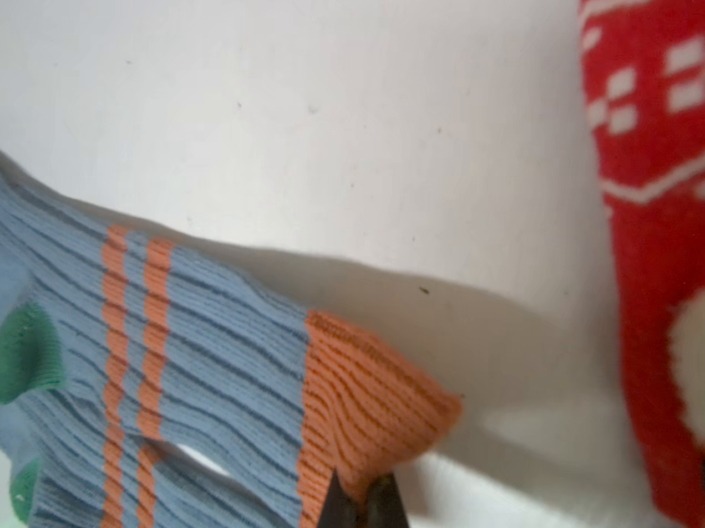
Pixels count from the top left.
(1) Is point [47, 56] further away from the camera than point [568, 94]? True or false?
Solution: True
(2) What's the range from the camera to point [325, 83]? No need to be exact.
Solution: About 9 cm
(3) Let me know the depth of point [197, 152]. No need to be exact.
Solution: About 11 cm
(4) How far is point [142, 234] away from point [294, 442]? No need to be exact.
Solution: About 8 cm
(5) Is point [530, 56] nearer the camera than point [142, 234] is? True or false?
Solution: True
(6) What's the camera depth reading for point [294, 442]? No need to be exact.
Solution: About 11 cm
